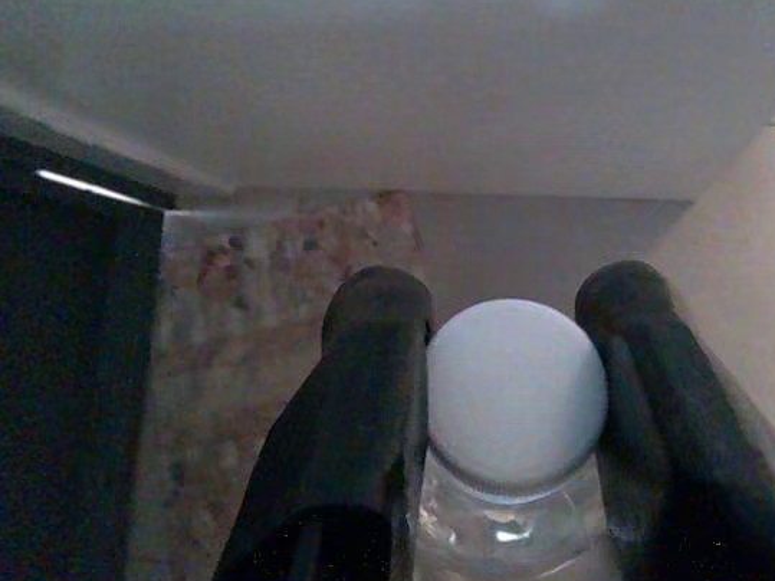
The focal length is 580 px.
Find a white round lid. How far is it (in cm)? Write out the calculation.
Pixel: (515, 373)
Edge pixels: (516, 299), (516, 492)
Apparent span = 492 - 299 = 193 px
True span ≈ 2.7 cm
Distance = focal length × true span / apparent span = 580 × 2.7 / 193 = 8.1 cm
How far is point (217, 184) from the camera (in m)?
0.74
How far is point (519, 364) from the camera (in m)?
0.08
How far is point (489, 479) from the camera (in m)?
0.08
